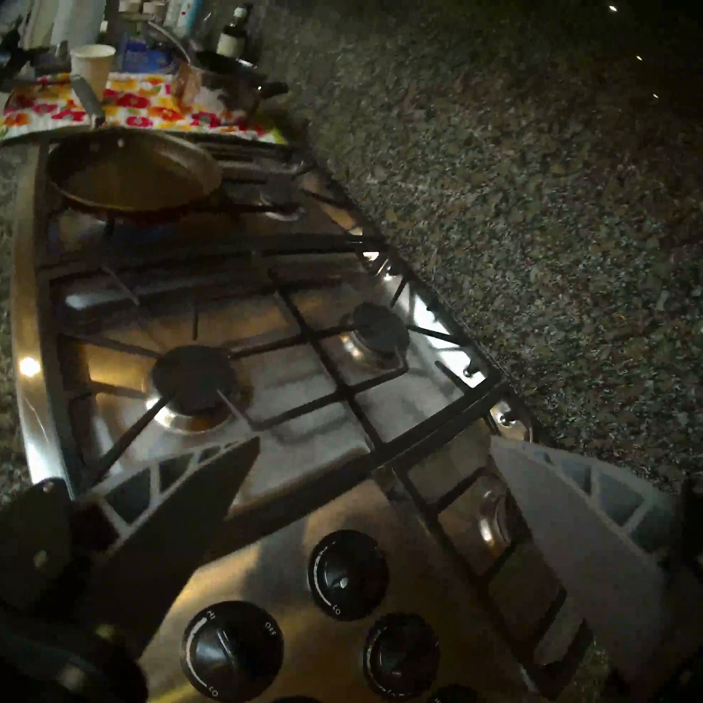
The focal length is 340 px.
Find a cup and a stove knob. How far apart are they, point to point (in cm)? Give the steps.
Cup: pixel (92, 59), depth ≈ 44.0 cm
Stove knob: pixel (347, 567), depth ≈ 25.1 cm
Offset in the image plane ≈ 83.0 cm
Depth offset = 44.0 - 25.1 = 18.9 cm
Straight-line distance = √(offset in the image plane² + depth offset²) = √(83.0² + 18.9²) = 85.1 cm
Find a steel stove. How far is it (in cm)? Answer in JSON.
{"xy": [265, 316], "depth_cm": 36.8}
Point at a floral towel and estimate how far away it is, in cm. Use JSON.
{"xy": [136, 99], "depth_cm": 59.2}
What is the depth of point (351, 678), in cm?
21.0
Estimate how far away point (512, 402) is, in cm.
45.5
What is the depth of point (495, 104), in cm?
44.9
